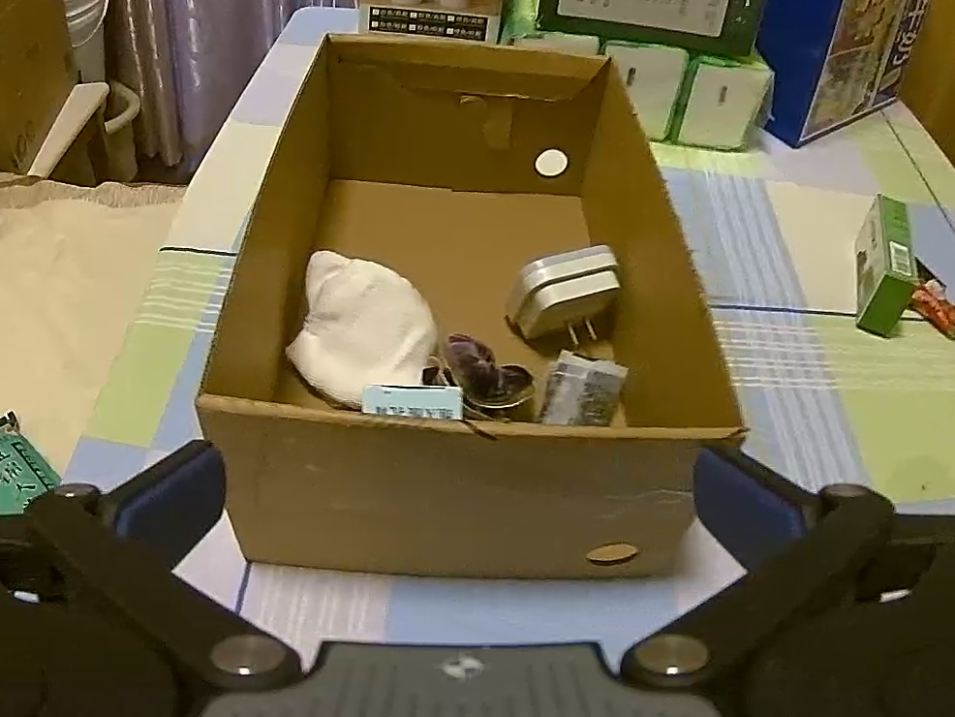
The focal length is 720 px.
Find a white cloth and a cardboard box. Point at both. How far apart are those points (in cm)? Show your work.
White cloth: pixel (365, 327), depth ~ 41.1 cm
Cardboard box: pixel (472, 491), depth ~ 28.1 cm
Offset across the image ~ 8.2 cm
Depth offset = 41.1 - 28.1 = 13.0 cm
Straight-line distance = sqrt(offset across the image**2 + depth offset**2) = sqrt(8.2**2 + 13.0**2) = 15.4 cm
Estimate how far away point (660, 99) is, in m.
0.64
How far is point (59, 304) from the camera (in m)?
0.81
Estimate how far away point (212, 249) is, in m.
0.51
